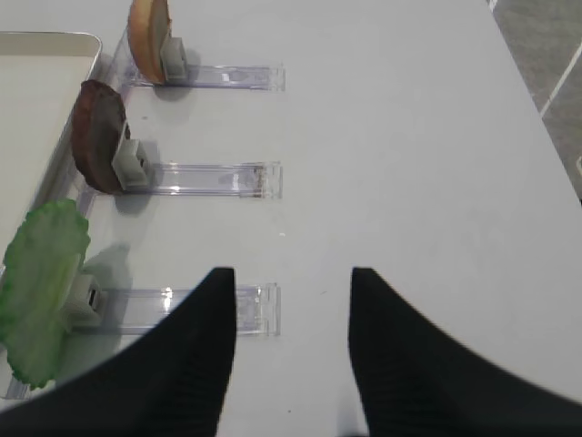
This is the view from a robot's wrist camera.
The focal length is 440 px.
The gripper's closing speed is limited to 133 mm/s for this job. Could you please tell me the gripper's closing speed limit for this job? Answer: 133 mm/s
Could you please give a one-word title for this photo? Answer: Ingredients
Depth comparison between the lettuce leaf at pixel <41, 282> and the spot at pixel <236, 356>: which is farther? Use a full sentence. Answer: Of the pair the lettuce leaf at pixel <41, 282> and the spot at pixel <236, 356>, the one farther out is the spot at pixel <236, 356>.
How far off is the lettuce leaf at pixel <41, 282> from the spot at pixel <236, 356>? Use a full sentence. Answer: The real-world distance between the spot at pixel <236, 356> and the lettuce leaf at pixel <41, 282> is approximately 13.3 cm.
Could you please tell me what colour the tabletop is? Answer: White
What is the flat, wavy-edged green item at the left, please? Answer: A toy lettuce leaf
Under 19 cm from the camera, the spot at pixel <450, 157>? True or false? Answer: false
